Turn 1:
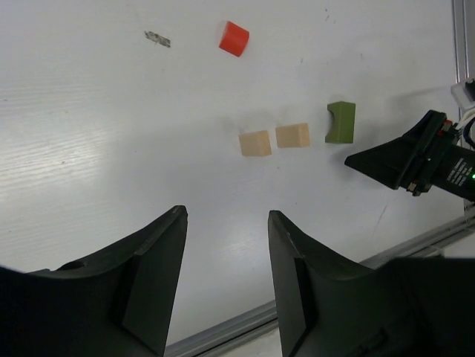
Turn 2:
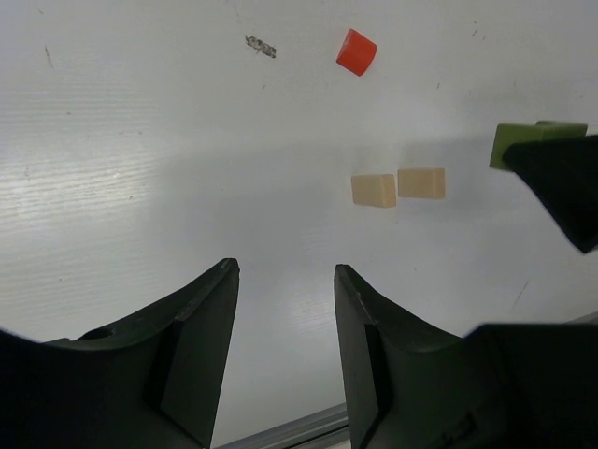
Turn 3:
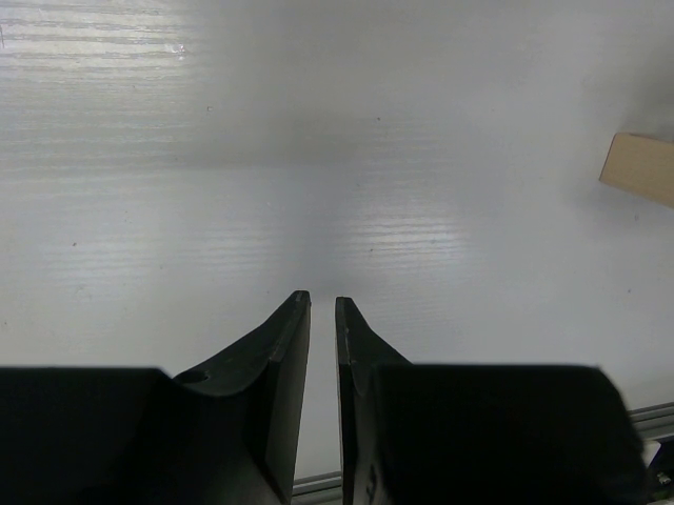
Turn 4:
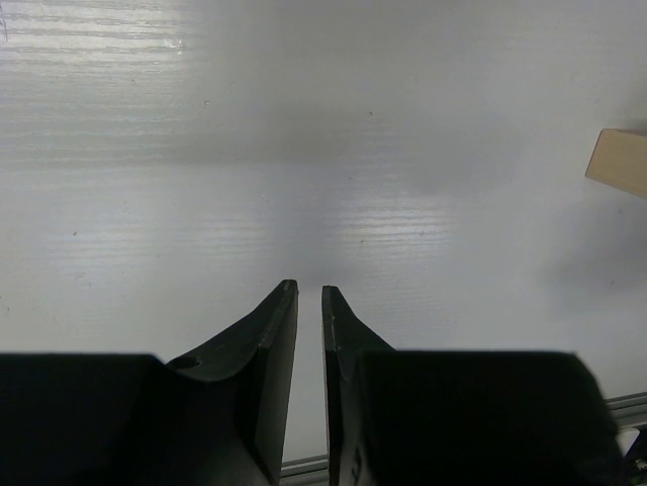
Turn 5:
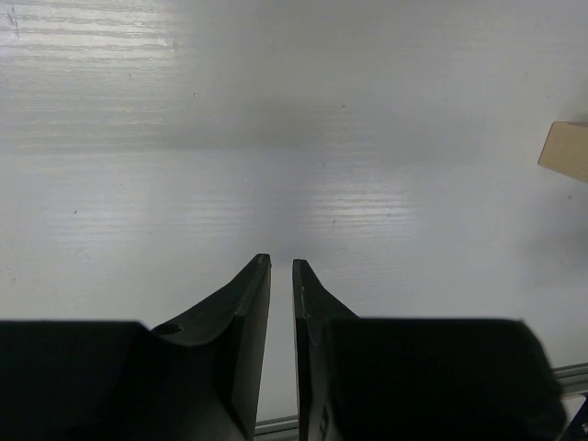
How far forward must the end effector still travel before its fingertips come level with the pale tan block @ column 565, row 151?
3.9 inches
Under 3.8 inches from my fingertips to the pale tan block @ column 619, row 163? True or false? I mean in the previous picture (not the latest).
False
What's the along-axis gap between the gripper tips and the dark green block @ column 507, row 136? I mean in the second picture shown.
4.4 inches
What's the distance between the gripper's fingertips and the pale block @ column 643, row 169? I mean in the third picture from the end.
7.8 inches
